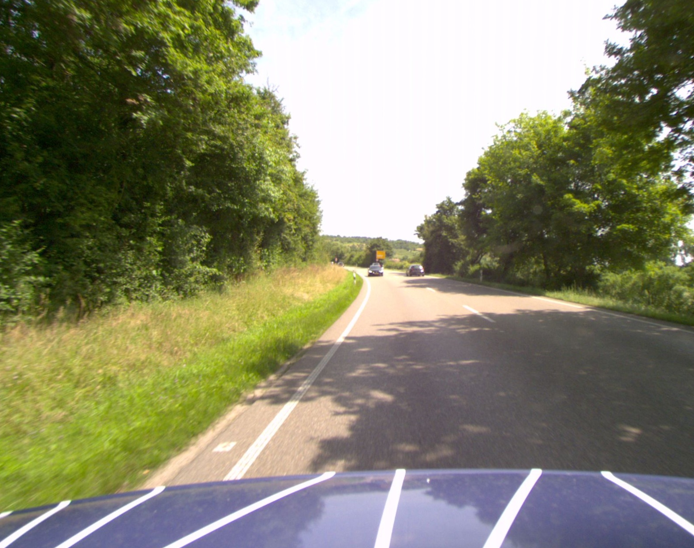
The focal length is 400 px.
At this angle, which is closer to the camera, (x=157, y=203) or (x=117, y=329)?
(x=117, y=329)

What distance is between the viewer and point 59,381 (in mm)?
5652

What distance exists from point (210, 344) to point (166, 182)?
5.26 meters

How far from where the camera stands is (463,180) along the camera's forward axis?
33.1m

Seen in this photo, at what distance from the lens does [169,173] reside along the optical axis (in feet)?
42.6

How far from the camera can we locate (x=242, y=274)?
1718 cm

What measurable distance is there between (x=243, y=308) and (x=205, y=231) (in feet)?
11.6

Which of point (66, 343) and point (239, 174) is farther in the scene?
point (239, 174)

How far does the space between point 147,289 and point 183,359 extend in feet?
13.8

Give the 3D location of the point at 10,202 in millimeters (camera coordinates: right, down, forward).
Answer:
(-6227, -1354, 8517)

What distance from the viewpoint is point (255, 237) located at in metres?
19.6

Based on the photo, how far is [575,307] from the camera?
1293cm

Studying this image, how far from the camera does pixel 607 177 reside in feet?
63.6

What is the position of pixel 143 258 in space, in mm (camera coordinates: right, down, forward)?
(-5139, -402, 11193)

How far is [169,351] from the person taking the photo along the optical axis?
312 inches

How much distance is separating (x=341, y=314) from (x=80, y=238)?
24.4 feet

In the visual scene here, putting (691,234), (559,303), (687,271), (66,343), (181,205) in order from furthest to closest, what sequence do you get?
(687,271) → (691,234) → (559,303) → (181,205) → (66,343)

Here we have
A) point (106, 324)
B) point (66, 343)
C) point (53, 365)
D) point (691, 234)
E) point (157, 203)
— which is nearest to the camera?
point (53, 365)

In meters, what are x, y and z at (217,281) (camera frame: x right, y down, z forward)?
(-4.50, 0.27, 15.19)

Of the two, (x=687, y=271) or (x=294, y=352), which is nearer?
(x=294, y=352)

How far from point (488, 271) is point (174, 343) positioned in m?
31.7

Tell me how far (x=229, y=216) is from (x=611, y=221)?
16211mm

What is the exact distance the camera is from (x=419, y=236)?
201 ft
